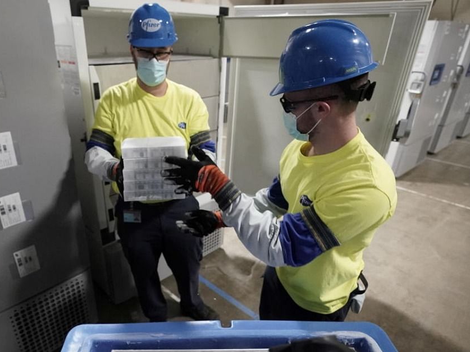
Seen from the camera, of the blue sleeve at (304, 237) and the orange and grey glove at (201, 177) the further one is the orange and grey glove.
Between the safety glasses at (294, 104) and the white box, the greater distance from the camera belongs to the white box.
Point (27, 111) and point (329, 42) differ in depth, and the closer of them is point (329, 42).
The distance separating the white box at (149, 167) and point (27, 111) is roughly 0.478 m.
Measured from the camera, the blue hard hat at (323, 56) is 0.924 m away.
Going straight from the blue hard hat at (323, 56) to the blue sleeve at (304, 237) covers 0.464 m.
